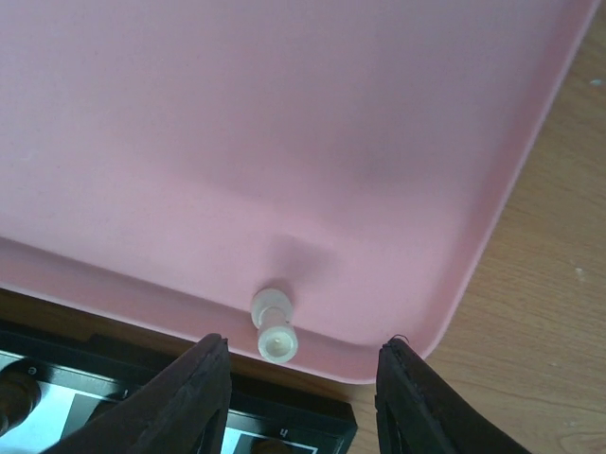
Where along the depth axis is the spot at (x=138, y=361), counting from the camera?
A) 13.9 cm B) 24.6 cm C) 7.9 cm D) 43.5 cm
A) 13.9 cm
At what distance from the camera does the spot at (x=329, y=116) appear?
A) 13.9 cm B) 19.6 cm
A) 13.9 cm
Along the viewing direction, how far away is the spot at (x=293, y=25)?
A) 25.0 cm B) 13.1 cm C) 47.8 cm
B) 13.1 cm
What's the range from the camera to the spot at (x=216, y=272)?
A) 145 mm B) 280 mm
A) 145 mm
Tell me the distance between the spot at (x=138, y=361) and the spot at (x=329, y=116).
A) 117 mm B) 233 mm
A) 117 mm
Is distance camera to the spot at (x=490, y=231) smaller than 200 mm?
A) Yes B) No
A) Yes
